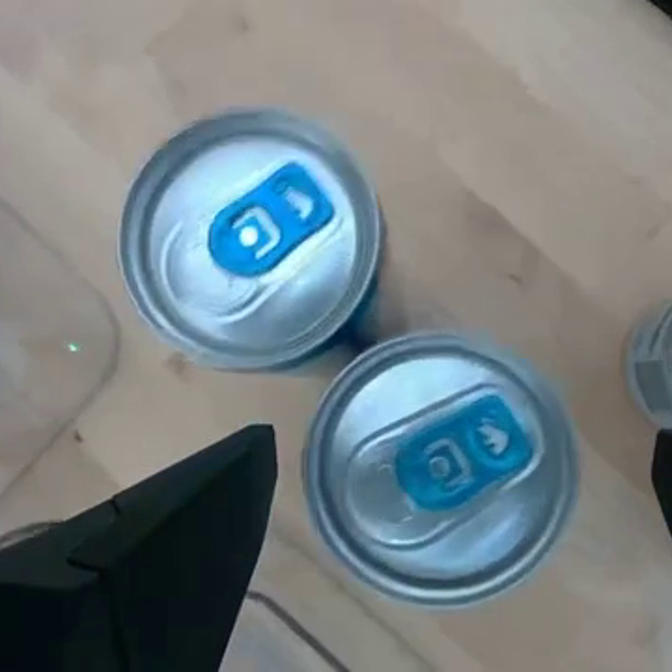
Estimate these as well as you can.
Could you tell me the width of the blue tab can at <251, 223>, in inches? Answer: 2.0 in
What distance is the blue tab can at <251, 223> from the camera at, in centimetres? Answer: 11.7 cm
